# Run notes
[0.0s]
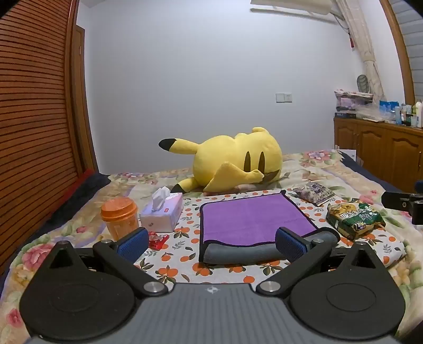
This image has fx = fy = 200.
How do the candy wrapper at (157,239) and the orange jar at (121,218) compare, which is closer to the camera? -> From the camera's viewpoint, the closer of the candy wrapper at (157,239) and the orange jar at (121,218) is the orange jar.
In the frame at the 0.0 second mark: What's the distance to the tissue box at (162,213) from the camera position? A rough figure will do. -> The distance from the camera to the tissue box at (162,213) comes out to 50 centimeters.
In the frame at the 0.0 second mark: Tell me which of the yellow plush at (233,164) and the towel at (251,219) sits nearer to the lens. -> Checking the yellow plush at (233,164) against the towel at (251,219), the one with less depth is the towel.
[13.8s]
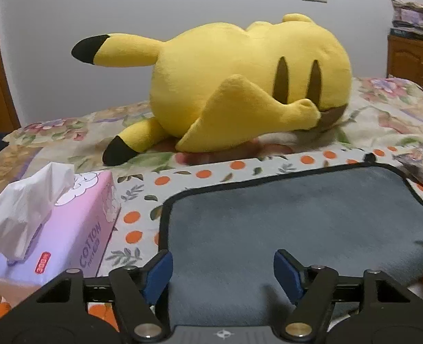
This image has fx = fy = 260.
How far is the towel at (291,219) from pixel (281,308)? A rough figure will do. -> The 3D distance between the towel at (291,219) and pixel (281,308) comes to 10 centimeters.
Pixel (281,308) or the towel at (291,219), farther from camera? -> Comparing how far pixel (281,308) and the towel at (291,219) are from the camera, the farther is the towel at (291,219).
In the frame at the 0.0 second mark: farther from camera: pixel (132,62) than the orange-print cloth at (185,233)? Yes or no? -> Yes
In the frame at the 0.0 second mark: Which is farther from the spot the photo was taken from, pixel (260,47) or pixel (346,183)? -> Of pixel (260,47) and pixel (346,183), the one farther from the camera is pixel (260,47).
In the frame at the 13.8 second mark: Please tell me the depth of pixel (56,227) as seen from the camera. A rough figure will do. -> Measured from the camera, pixel (56,227) is 19 centimeters away.
